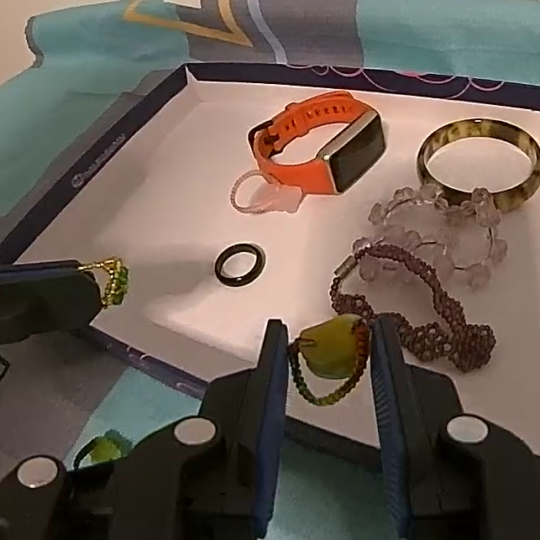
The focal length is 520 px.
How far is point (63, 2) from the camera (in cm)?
50.1
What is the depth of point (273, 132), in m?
0.274
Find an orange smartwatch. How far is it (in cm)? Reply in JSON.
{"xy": [348, 155], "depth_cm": 24.0}
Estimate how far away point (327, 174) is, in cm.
23.6
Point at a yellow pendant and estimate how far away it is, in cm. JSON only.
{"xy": [333, 345], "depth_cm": 12.1}
